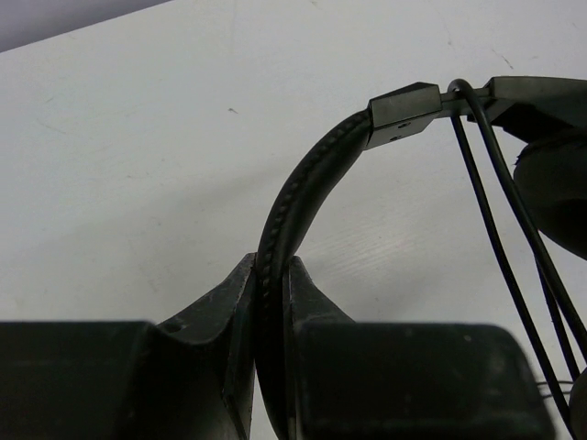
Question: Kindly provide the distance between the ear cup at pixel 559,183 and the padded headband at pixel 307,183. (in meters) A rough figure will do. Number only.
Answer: 0.09

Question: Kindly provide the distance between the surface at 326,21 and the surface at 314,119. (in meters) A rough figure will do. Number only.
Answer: 0.13

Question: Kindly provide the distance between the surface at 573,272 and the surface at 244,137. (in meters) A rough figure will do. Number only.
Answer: 0.35

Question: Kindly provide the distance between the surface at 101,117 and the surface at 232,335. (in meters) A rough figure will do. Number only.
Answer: 0.38

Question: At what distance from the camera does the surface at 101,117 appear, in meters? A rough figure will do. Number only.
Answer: 0.38

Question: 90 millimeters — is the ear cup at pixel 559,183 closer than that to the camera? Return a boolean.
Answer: false

